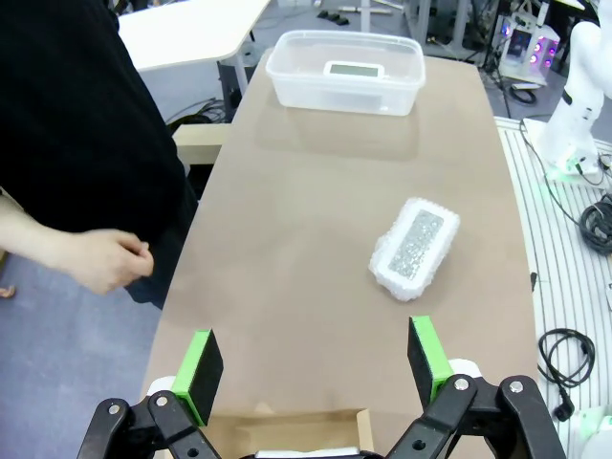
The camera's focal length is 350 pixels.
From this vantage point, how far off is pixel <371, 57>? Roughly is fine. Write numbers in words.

seventy-six centimetres

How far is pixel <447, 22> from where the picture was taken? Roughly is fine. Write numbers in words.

two hundred twenty-six centimetres

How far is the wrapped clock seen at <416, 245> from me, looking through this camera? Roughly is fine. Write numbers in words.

forty-eight centimetres

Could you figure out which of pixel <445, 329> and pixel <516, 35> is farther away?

pixel <516, 35>

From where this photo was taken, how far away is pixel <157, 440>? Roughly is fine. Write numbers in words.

nine centimetres

